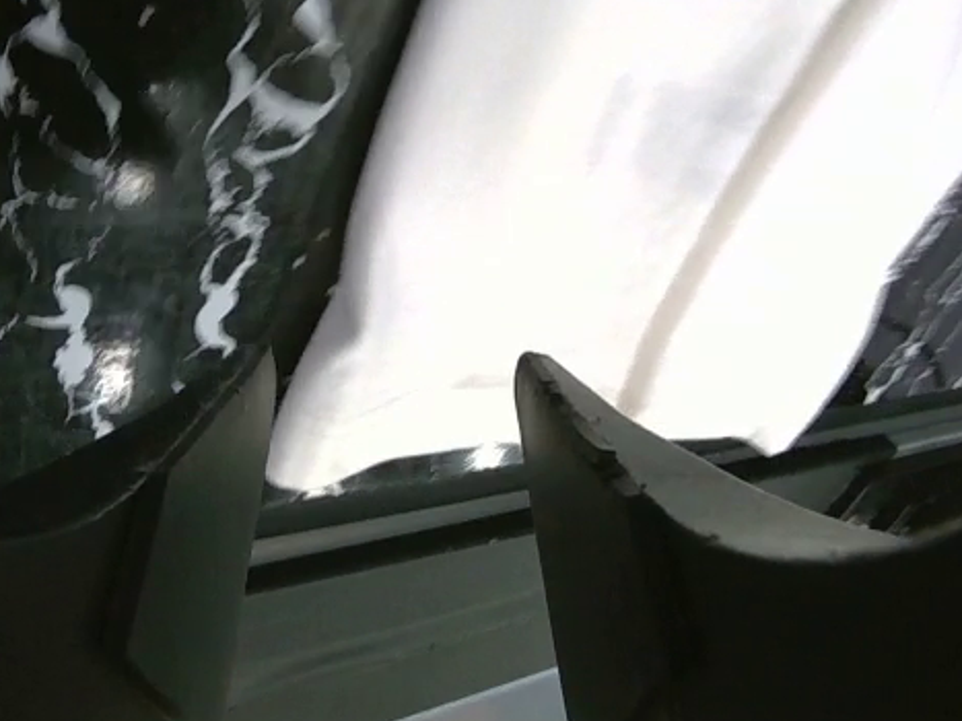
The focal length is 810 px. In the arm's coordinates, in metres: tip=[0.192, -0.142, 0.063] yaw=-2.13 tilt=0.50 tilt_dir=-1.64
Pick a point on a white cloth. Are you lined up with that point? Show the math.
White cloth: pixel (742, 1)
Going straight down, the gripper lands at: (293, 216)
Gap right in the image: about 0.121 m
Gap up in the image: about 0.038 m
Image right, in the arm's axes = (cos(yaw), sin(yaw)) = (cos(-2.13), sin(-2.13)) = (-0.531, -0.848)
Image up, in the arm's axes = (-sin(yaw), cos(yaw)) = (0.848, -0.531)
Move = gap right * image right + gap up * image up = 0.121 * (-0.531, -0.848) + 0.038 * (0.848, -0.531) = (-0.032, -0.123) m
Goal = tip + move = (0.192, -0.142) + (-0.032, -0.123) = (0.160, -0.265) m
Length of the move = sqrt((-0.032)^2 + (-0.123)^2) = 0.127 m
Lined up (within 0.02 m)? 0.127 >= 0.02, so no
